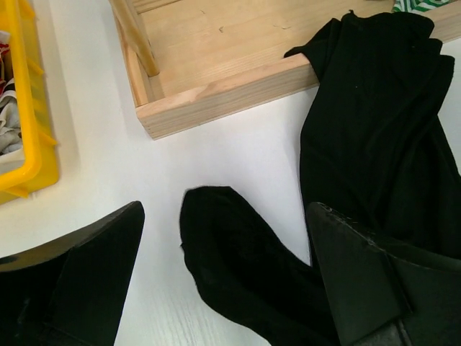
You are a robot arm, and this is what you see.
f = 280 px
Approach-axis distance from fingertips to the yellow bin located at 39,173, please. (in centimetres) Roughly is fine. 12
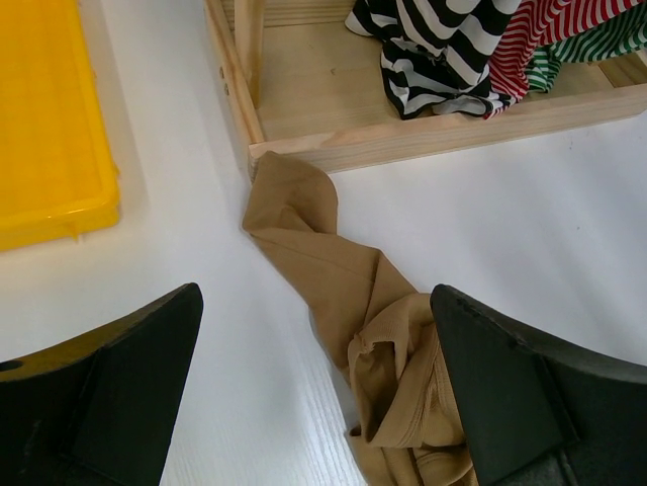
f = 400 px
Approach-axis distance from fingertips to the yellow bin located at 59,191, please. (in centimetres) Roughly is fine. 19
